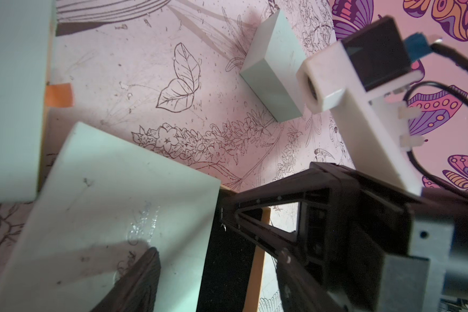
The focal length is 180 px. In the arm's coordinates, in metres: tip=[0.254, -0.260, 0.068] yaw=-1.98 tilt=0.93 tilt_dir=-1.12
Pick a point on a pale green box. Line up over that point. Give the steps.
Pale green box: pixel (276, 56)
Spot straight below the gripper: (194, 248)
Offset right in the image ~ 0.101 m
Offset up in the image ~ 0.175 m
Image right, in the arm's axes = (cos(yaw), sin(yaw)) = (cos(-1.98), sin(-1.98)) = (-0.398, -0.917)
Image up, in the arm's axes = (-sin(yaw), cos(yaw)) = (0.917, -0.398)
Move = offset right * image right + offset up * image up = 0.101 * (-0.398, -0.917) + 0.175 * (0.917, -0.398) = (0.120, -0.162) m
New position = tip + move = (0.254, -0.260) + (0.120, -0.162) = (0.374, -0.422) m
Length of the move = sqrt(0.120**2 + (-0.162)**2) = 0.202 m
Lined up already (within 0.02 m)? 0.202 >= 0.02, so no
